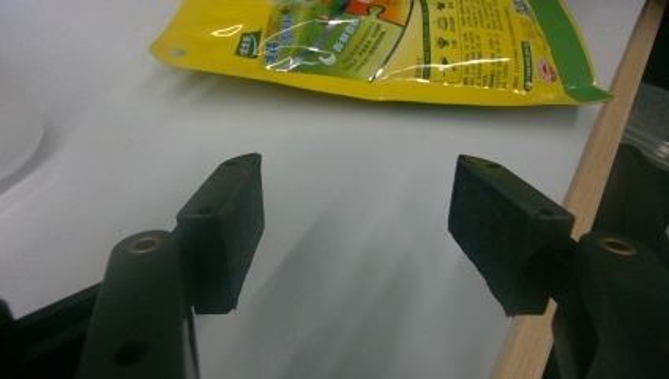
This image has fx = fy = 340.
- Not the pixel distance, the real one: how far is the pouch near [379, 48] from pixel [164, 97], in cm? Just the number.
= 10.2
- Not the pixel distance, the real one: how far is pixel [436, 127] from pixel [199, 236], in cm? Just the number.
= 12.5
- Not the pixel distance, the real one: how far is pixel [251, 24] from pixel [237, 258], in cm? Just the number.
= 13.1
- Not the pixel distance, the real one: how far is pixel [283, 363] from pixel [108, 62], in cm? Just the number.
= 16.1
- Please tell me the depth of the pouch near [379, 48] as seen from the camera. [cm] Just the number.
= 16.0
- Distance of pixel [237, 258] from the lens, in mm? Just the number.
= 77
